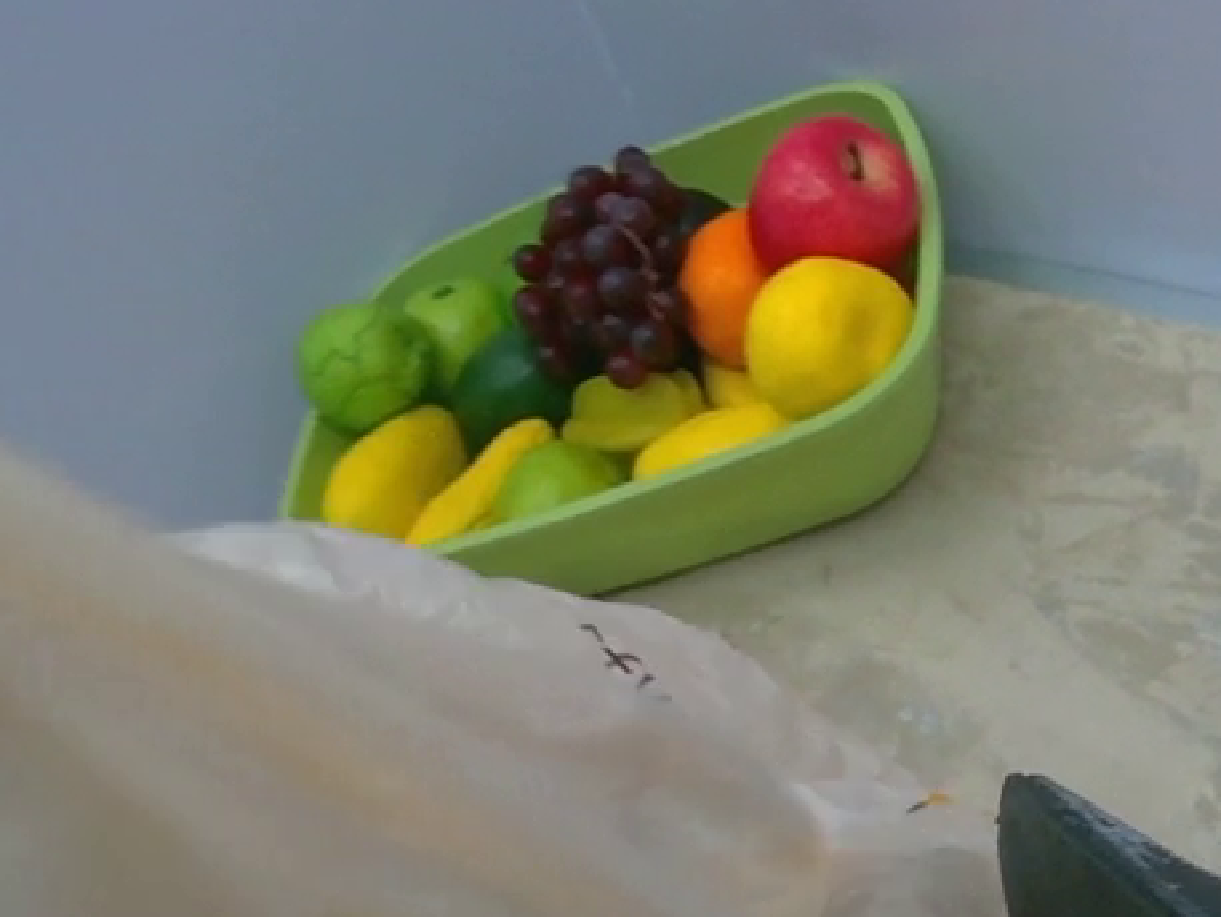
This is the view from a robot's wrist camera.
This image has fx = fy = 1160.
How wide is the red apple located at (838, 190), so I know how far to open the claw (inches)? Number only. 2.8
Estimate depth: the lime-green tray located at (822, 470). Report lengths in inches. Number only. 19.4
